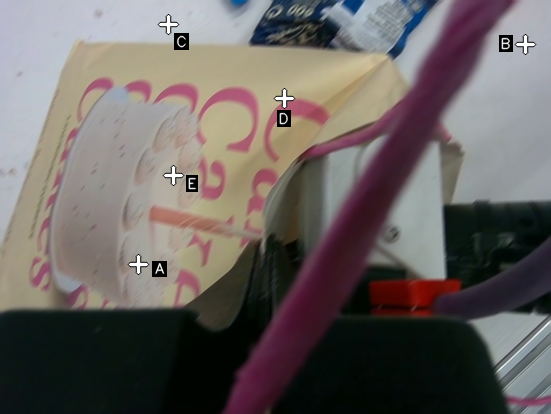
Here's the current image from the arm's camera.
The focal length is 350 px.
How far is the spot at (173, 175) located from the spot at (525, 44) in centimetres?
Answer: 41.8 cm
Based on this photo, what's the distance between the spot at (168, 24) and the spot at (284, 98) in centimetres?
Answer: 26.2 cm
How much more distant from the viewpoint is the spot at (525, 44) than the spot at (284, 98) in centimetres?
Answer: 21.0 cm
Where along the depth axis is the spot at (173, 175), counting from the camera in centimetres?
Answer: 18.5 cm
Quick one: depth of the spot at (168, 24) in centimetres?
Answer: 35.8 cm
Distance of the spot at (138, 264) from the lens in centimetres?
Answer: 18.3 cm
